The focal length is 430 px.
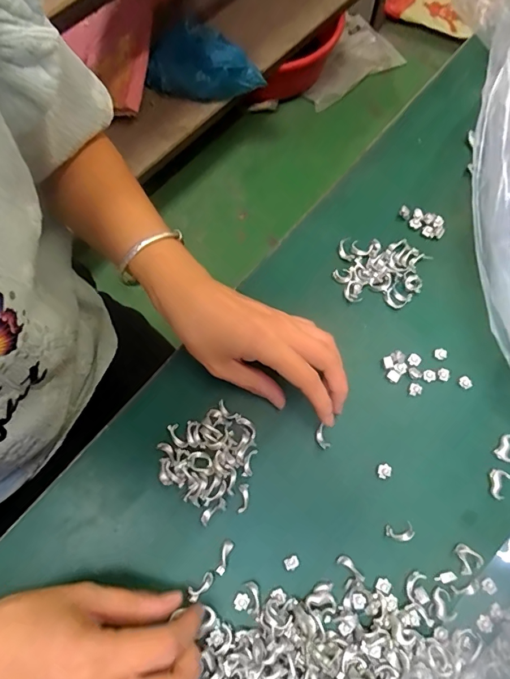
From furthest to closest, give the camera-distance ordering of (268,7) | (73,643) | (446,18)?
(446,18), (268,7), (73,643)

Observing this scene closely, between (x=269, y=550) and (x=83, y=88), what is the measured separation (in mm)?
362

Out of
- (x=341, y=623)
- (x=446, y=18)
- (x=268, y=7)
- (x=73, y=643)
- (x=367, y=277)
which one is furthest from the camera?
(x=446, y=18)

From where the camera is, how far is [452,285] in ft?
1.137

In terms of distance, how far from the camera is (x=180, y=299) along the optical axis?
297 millimetres

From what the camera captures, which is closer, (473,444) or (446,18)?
(473,444)

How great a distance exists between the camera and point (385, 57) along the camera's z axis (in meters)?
1.376

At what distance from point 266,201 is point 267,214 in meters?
0.044

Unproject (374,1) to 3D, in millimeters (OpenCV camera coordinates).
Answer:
(396, -1118, 1414)

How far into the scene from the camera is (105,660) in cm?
20.3

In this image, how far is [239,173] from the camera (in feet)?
4.159

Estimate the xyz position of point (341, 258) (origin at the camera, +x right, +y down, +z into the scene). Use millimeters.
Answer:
(73, -68, 359)

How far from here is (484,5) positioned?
415 millimetres

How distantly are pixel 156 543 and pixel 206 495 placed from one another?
46 millimetres

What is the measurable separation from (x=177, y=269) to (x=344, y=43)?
1.433m

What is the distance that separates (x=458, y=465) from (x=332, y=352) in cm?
12.6

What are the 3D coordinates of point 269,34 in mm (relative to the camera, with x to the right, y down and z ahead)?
(44, -888, 1244)

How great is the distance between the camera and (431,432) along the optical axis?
0.317 meters

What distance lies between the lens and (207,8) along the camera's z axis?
1281 mm

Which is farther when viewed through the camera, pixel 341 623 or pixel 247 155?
pixel 247 155

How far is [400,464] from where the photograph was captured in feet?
1.013

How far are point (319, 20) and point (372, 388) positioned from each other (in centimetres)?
132.5

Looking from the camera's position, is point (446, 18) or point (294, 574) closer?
point (294, 574)
